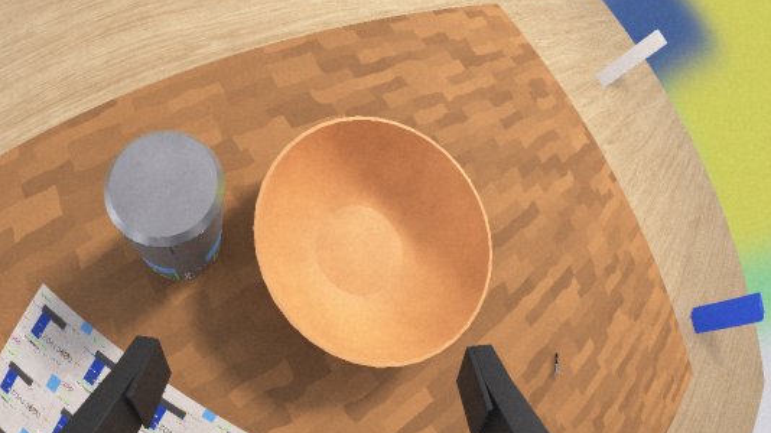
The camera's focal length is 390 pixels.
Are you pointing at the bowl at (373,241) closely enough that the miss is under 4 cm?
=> No.
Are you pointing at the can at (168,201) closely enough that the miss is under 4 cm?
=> No.
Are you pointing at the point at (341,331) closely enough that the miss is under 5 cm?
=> No.
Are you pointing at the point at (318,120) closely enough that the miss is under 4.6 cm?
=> Yes.
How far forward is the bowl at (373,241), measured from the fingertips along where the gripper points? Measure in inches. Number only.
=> 8.2
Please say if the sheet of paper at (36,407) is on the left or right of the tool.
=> left
